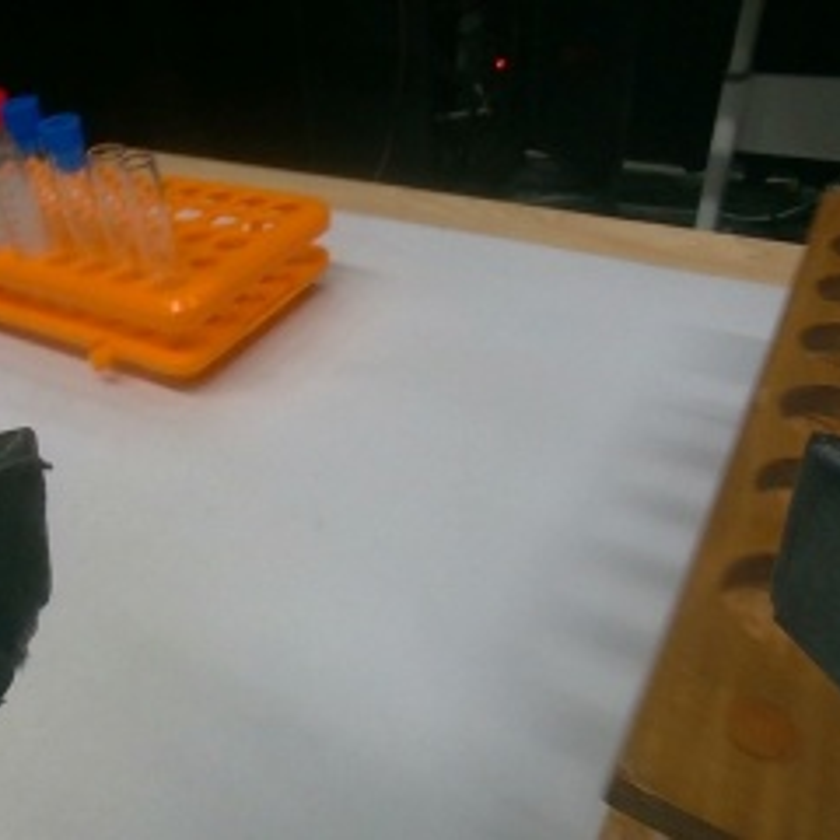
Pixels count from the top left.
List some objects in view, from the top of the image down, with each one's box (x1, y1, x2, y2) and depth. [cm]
- clear glass test tube: [38, 112, 108, 259], 30.8 cm
- clear glass test tube: [88, 144, 133, 262], 30.9 cm
- clear glass test tube: [122, 150, 175, 280], 32.0 cm

